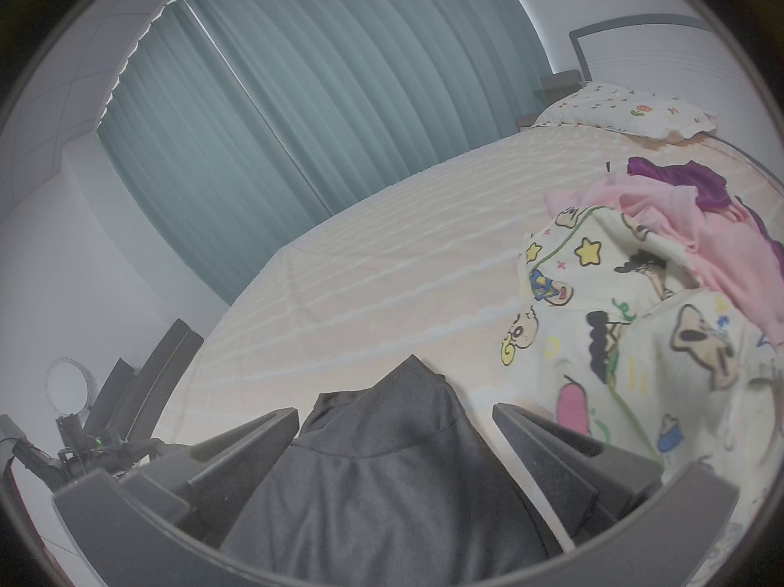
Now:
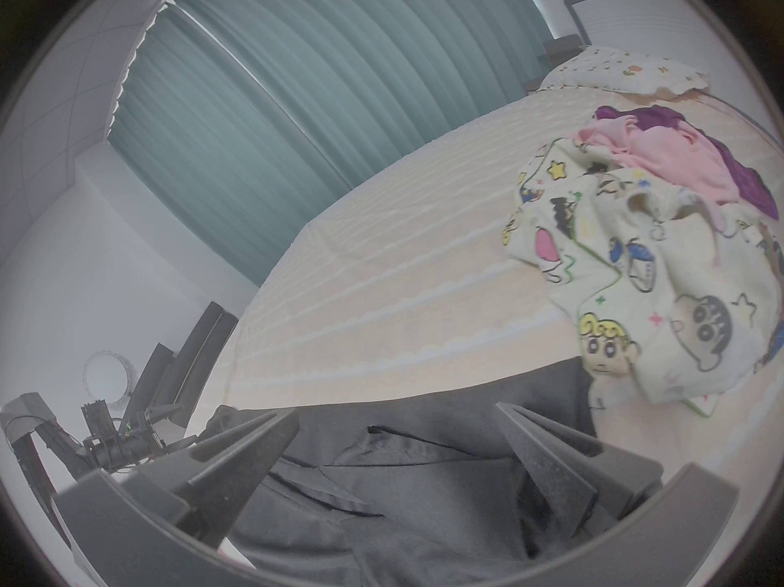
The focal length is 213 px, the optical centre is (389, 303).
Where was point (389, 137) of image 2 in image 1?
[374, 166]
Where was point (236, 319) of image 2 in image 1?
[201, 339]
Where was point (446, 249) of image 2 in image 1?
[420, 341]
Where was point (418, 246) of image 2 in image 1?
[385, 324]
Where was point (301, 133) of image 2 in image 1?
[285, 153]
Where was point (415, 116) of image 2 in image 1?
[402, 145]
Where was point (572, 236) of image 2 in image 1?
[607, 382]
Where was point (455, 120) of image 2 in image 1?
[444, 152]
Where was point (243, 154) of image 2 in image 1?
[224, 168]
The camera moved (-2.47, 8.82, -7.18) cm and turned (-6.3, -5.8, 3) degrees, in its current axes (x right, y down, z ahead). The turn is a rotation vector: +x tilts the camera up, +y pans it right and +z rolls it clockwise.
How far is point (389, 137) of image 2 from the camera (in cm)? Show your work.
In image 1: (374, 166)
Lens distortion: too large to triangulate
Depth ≈ 113.7 cm
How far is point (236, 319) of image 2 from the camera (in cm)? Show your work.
In image 1: (201, 339)
Lens distortion: too large to triangulate
Depth ≈ 194.6 cm
